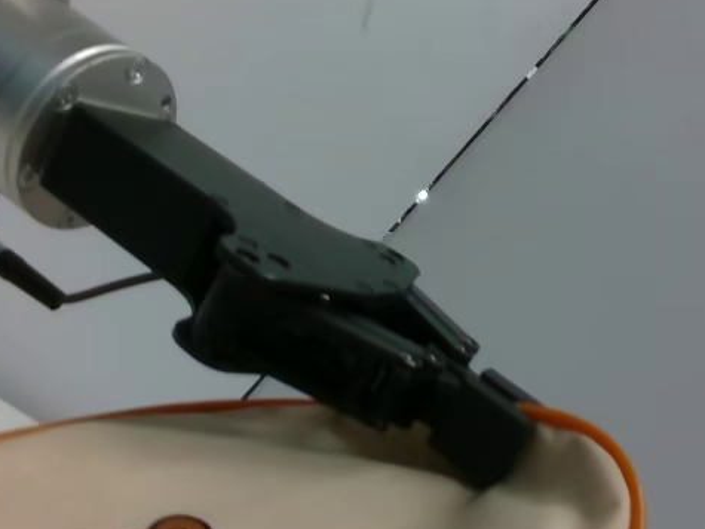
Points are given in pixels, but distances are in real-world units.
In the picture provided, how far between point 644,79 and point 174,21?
1.249ft

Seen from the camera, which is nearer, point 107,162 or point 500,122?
point 107,162

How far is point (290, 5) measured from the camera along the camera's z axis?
2.218 feet

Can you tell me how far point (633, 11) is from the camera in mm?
760

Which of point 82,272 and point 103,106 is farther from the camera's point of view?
point 82,272

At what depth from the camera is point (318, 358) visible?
0.690ft

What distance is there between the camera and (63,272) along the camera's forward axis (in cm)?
68.1

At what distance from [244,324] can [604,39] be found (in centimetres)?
64.0

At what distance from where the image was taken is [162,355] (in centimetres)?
75.5

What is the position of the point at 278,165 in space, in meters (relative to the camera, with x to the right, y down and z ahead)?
(-0.060, -0.079, 0.722)

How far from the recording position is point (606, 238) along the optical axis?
71.1 centimetres

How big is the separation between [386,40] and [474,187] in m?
0.145

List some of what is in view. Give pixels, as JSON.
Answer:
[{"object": "bag", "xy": [236, 520]}]

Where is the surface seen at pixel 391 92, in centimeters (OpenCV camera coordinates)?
(3.2, -14.2, 73.9)

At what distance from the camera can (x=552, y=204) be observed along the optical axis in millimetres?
735

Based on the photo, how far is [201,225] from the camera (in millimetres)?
220

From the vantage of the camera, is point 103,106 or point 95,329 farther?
point 95,329

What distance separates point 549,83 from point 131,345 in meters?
0.414
